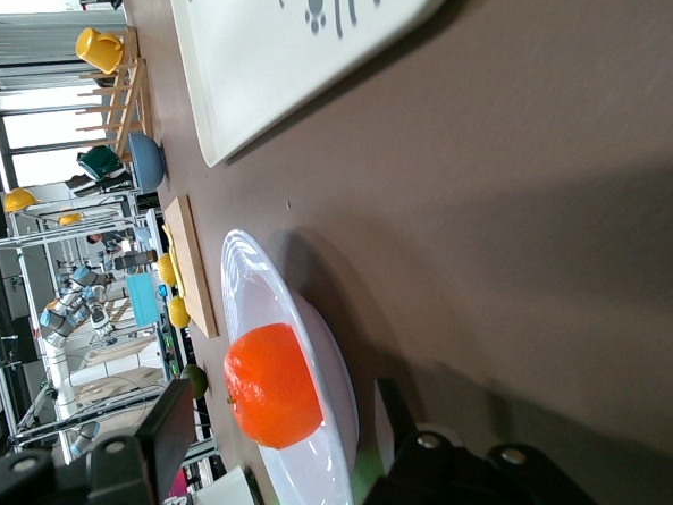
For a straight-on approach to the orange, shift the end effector 1.1 centimeters to the left and 4.1 centimeters down.
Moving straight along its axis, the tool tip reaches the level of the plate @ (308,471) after 12.5 centimeters.
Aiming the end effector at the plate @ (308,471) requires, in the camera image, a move down.
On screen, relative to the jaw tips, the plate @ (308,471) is lower.
